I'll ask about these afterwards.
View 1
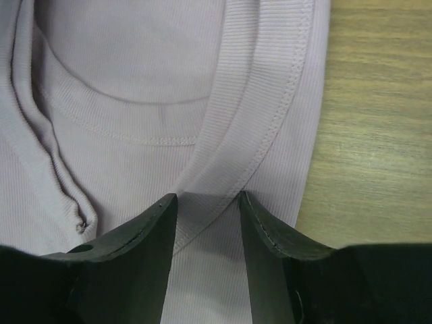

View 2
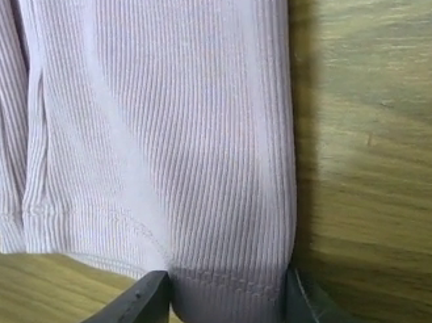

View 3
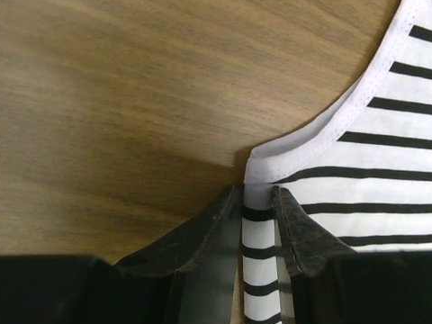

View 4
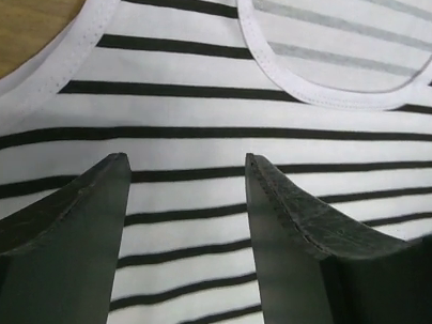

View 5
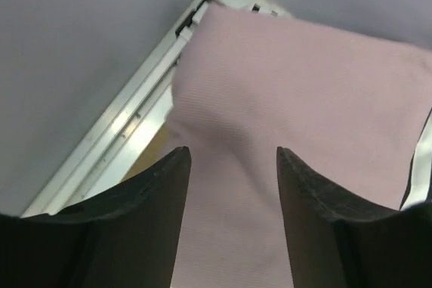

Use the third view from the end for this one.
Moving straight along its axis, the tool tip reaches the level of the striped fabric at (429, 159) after 3.5 cm.
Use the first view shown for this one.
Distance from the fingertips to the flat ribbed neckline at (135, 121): 6.3 cm.
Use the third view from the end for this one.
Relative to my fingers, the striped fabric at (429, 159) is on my right.
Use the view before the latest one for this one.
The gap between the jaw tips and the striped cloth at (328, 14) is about 12.2 cm.
